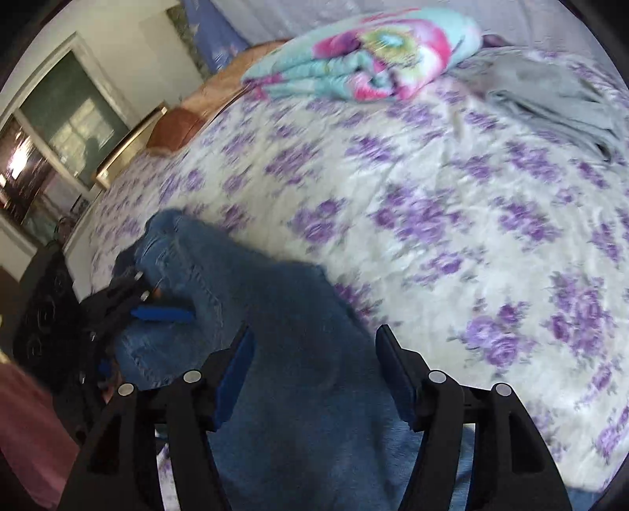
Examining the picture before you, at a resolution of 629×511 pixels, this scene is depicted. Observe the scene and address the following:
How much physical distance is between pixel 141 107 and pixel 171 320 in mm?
1802

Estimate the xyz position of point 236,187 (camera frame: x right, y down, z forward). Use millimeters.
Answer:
(-100, -101, 283)

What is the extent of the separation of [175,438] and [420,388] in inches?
3.10

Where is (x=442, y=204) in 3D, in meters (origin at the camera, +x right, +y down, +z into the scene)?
(0.107, -0.053, 0.178)

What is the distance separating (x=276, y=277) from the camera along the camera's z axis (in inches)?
6.45

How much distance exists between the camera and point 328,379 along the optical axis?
0.128m

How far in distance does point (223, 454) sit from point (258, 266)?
0.470ft

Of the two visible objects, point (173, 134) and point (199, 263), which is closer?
point (199, 263)

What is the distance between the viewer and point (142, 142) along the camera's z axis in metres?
1.104

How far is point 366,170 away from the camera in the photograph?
212 millimetres

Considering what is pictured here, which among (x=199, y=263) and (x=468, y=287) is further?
(x=199, y=263)

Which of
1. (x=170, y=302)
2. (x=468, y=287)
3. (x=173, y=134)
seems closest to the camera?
(x=468, y=287)

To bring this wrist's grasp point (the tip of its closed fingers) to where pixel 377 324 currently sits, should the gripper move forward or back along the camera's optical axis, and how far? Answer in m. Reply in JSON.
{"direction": "forward", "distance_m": 0.025}

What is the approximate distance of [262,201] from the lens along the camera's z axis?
0.786ft

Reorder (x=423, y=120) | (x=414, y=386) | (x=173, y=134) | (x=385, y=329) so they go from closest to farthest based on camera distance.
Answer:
(x=414, y=386), (x=385, y=329), (x=423, y=120), (x=173, y=134)

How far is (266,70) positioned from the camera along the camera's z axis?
37.5 cm

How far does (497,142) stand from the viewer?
0.184 metres

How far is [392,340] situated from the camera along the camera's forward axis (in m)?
0.101

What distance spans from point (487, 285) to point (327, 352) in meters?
0.118

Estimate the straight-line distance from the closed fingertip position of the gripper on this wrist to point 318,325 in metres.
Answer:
0.013

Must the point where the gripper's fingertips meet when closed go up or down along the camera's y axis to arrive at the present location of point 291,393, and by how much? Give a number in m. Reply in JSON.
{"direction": "down", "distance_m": 0.039}

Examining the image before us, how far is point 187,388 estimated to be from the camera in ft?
0.214

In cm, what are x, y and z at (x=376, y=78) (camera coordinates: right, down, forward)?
(8.3, -25.5, 24.6)

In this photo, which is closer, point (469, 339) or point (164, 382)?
point (469, 339)

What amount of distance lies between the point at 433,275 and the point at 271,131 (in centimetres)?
31.5

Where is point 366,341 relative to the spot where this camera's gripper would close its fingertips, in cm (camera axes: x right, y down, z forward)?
(2.8, 0.5, 0.2)

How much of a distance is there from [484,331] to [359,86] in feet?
1.084
